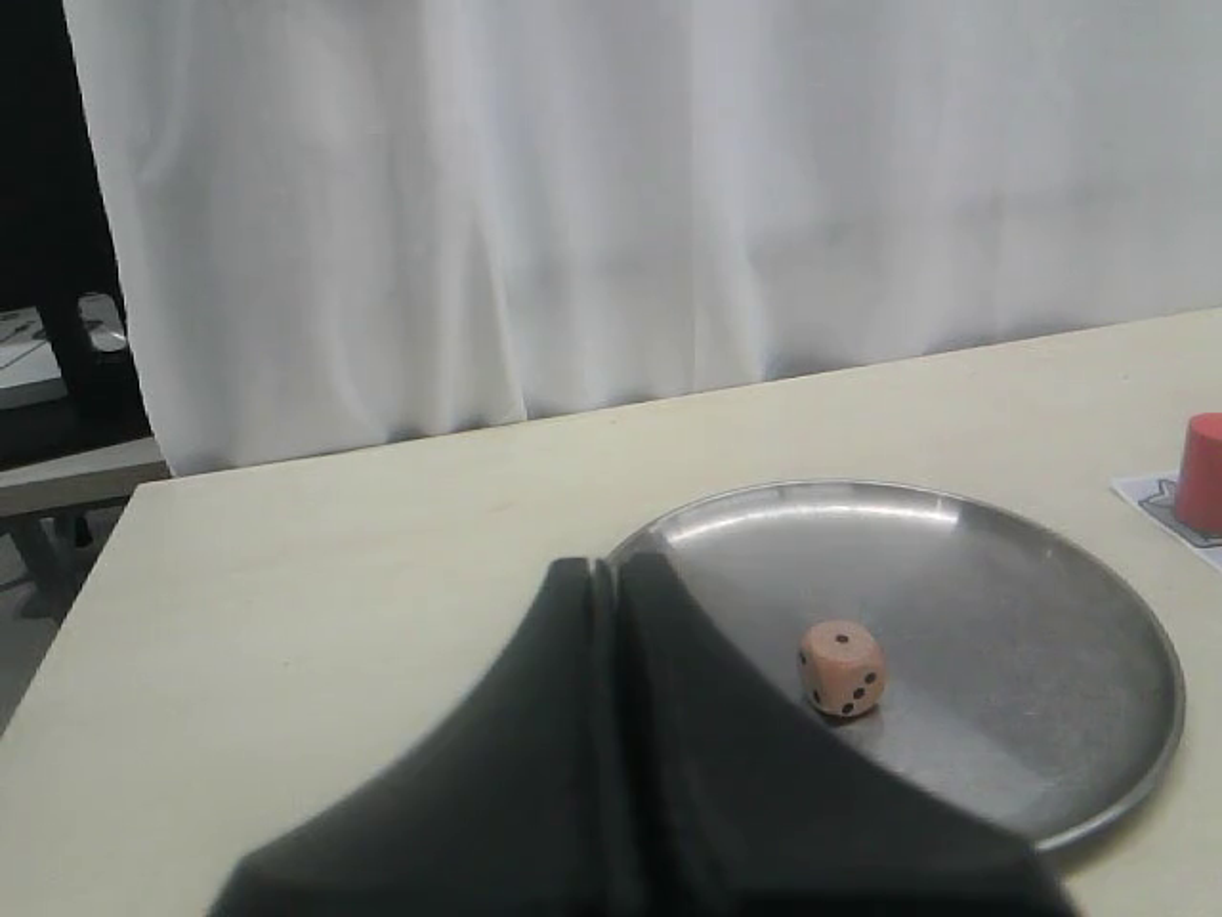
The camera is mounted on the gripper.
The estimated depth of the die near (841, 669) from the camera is 37.6 centimetres.
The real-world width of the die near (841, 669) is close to 3.4 centimetres.
